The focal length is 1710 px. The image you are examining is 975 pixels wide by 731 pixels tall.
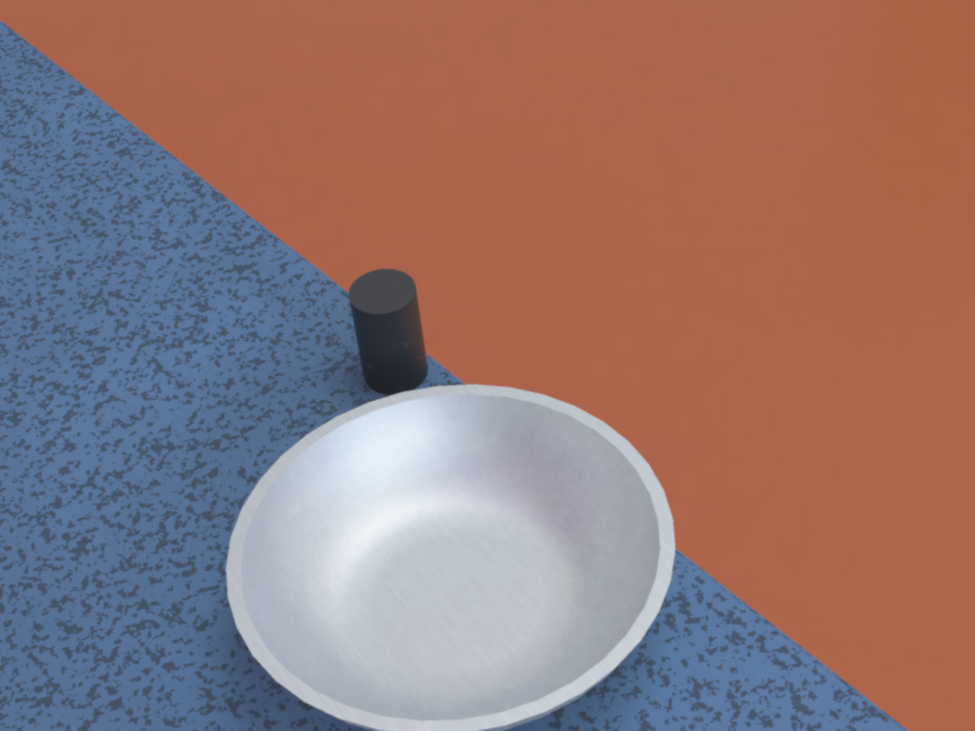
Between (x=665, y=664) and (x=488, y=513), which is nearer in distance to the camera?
(x=665, y=664)

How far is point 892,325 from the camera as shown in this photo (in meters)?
1.303

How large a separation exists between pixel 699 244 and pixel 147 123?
0.533 metres

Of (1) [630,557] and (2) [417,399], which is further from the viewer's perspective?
(2) [417,399]

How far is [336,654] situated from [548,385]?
0.939m

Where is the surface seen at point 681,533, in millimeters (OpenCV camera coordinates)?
(133, 115, 1173)

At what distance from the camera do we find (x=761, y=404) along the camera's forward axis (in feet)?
4.115

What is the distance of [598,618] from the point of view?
35.1cm

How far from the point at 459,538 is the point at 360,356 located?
0.195ft

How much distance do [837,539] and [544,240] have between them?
38.3 centimetres

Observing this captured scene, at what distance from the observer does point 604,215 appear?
1.424 metres

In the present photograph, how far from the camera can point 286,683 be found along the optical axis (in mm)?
326

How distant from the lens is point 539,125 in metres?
1.522

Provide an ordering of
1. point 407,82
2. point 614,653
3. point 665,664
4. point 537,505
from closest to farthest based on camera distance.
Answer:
point 614,653 → point 665,664 → point 537,505 → point 407,82

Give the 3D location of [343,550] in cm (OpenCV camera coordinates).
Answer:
(-3.1, 4.0, 37.1)

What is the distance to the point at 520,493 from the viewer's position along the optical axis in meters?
0.377

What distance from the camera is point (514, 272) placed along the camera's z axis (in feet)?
4.533
